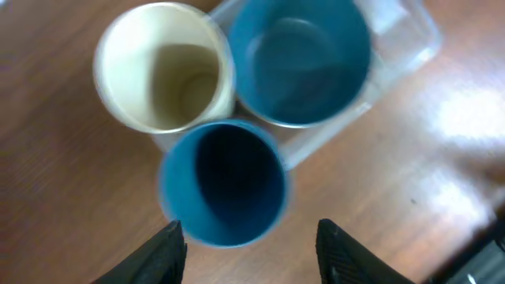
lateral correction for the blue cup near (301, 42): right
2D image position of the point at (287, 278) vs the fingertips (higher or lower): lower
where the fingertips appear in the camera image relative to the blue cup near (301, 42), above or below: below
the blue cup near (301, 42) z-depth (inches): 14
